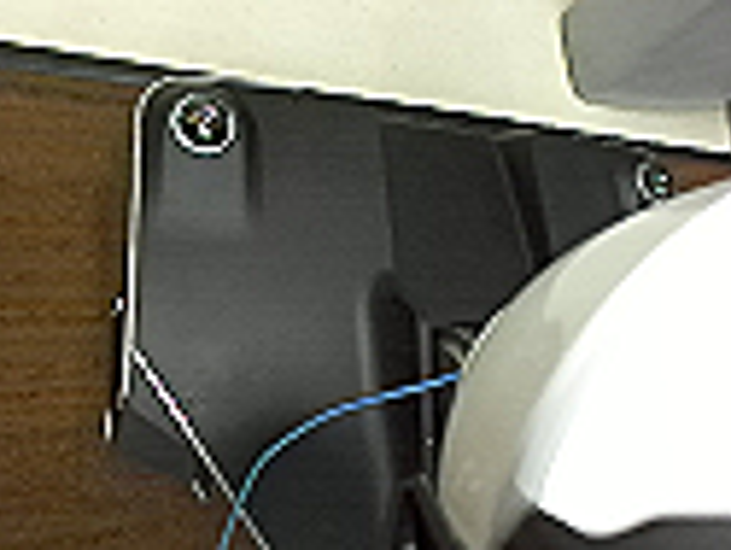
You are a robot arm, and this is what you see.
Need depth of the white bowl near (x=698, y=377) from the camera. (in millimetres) 144 mm.
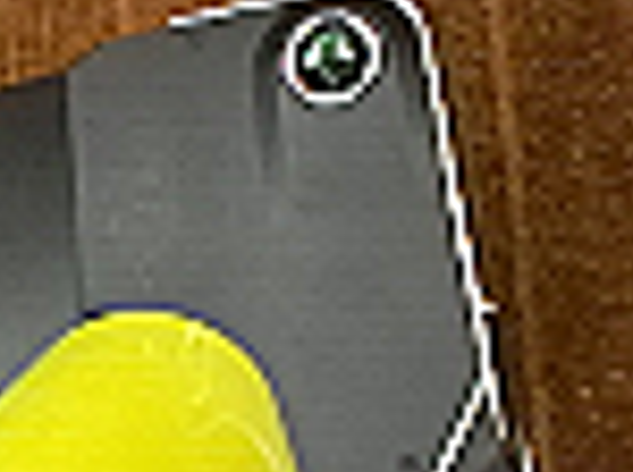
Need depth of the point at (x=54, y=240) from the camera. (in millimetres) 498 mm.
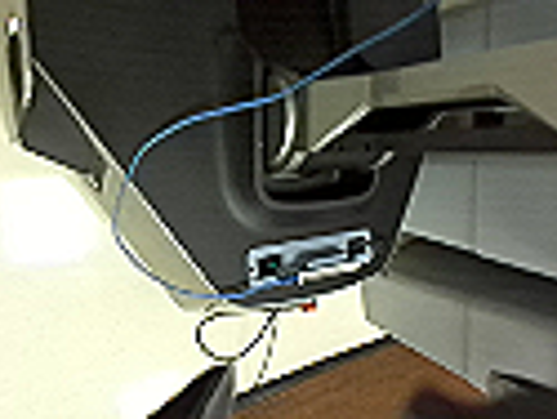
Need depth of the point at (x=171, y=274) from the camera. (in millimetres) 554 mm.
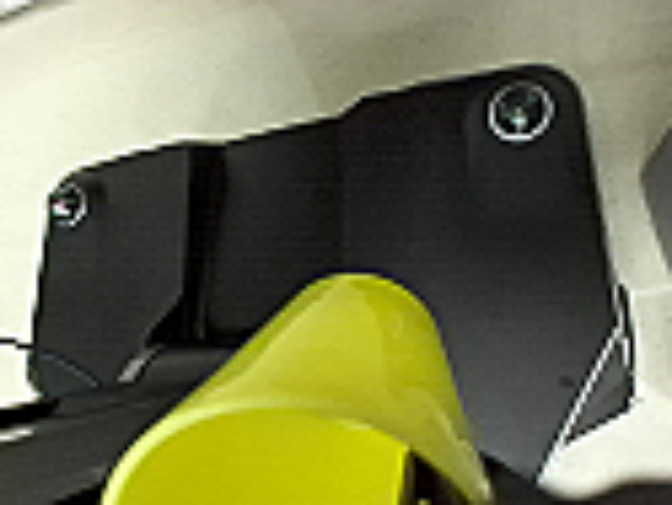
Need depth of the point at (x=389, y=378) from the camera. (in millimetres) 103 mm.
